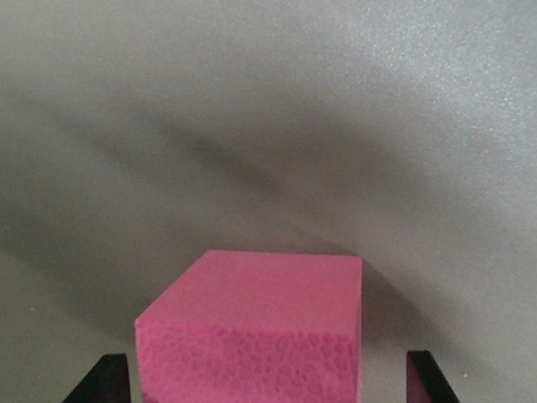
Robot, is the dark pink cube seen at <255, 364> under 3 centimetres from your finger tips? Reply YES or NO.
NO

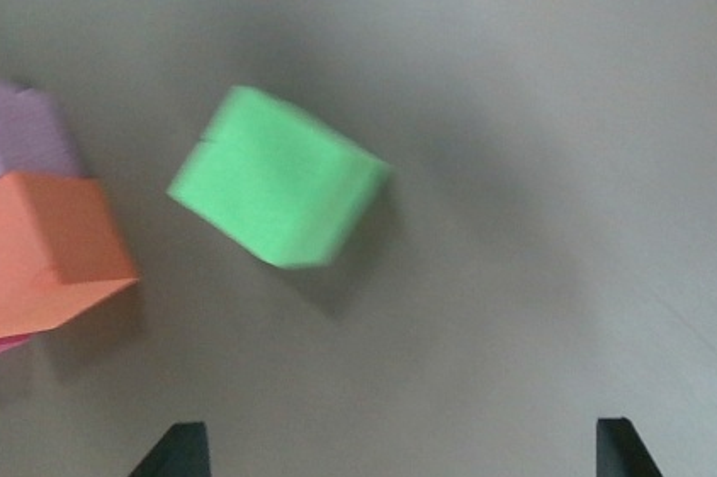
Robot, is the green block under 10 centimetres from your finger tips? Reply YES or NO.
NO

